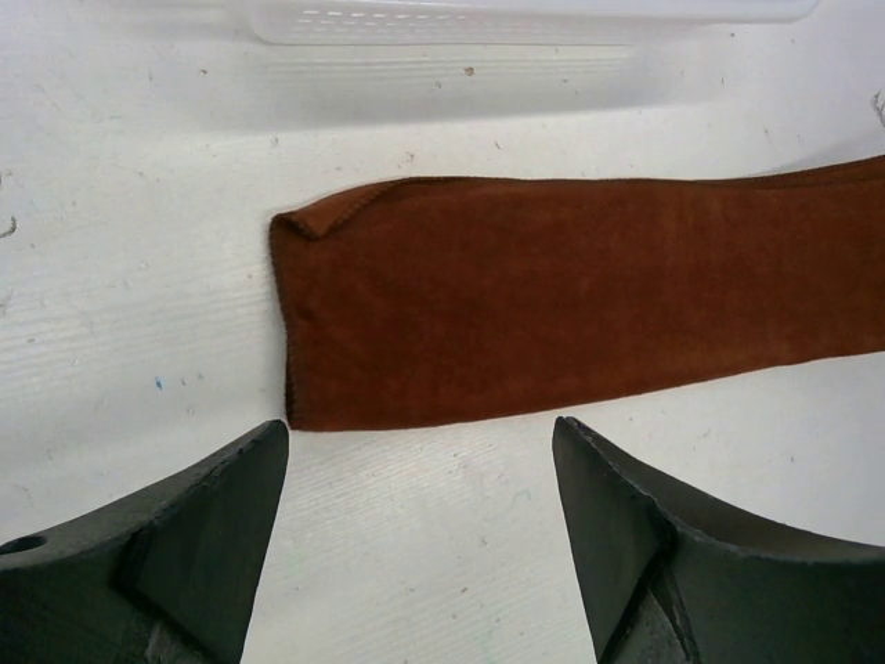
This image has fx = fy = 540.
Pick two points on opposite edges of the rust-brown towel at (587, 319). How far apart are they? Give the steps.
Actual span ≈ 14.5 cm
Endpoints: (576, 181), (594, 400)
Span in pixels = √((594 − 576)² + (400 − 181)²) = 220 px
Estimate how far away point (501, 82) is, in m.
0.337
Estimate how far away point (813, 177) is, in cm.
45.3
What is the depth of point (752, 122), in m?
0.435
